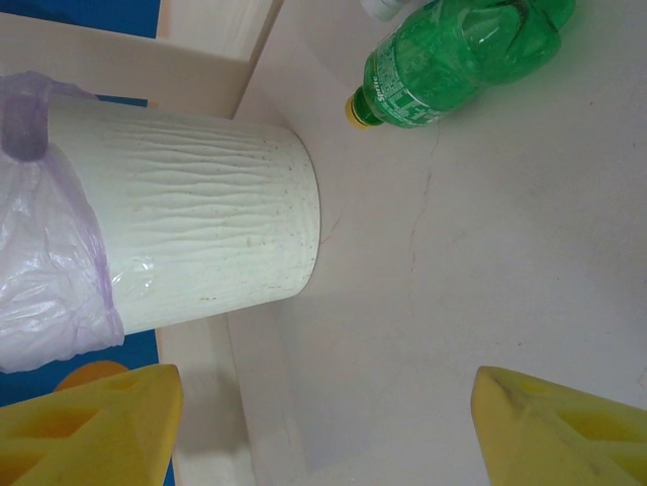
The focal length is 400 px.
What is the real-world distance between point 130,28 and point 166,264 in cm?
35.0

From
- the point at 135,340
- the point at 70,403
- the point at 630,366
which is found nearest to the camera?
the point at 70,403

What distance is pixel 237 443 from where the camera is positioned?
764mm

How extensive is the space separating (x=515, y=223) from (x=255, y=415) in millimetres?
593

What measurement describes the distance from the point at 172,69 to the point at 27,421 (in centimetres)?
61.6

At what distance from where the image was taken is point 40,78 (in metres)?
0.35

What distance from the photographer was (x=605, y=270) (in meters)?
0.20

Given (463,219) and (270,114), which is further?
(270,114)

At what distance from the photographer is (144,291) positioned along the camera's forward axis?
0.35 m

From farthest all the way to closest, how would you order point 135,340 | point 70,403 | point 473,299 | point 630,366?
1. point 135,340
2. point 473,299
3. point 630,366
4. point 70,403

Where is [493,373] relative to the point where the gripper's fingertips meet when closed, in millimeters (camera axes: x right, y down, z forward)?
(36, -6, -9)

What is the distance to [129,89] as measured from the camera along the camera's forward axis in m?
0.60

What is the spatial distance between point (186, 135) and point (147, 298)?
6.14 inches

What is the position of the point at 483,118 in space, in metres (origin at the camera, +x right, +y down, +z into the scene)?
(0.102, -0.078, 0.249)

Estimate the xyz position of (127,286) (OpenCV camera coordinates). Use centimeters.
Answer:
(-16.5, 3.7, 33.7)

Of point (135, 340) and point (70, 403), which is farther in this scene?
point (135, 340)

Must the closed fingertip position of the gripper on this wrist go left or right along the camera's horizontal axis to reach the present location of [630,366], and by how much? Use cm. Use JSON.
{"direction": "right", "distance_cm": 14.7}

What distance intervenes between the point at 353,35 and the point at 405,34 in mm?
160

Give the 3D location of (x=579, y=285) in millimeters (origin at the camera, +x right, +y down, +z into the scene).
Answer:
(135, 22, 206)

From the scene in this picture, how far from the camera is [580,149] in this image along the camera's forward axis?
0.659 ft

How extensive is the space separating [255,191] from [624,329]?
0.31m

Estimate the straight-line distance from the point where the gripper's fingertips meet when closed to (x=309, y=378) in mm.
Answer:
415

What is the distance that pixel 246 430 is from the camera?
766 mm

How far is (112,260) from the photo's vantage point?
0.32 metres

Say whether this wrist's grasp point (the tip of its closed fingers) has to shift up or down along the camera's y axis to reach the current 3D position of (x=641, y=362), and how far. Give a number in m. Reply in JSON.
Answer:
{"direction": "down", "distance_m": 0.023}

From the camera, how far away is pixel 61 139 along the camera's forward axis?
0.31 m

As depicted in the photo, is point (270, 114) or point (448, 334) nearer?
point (448, 334)
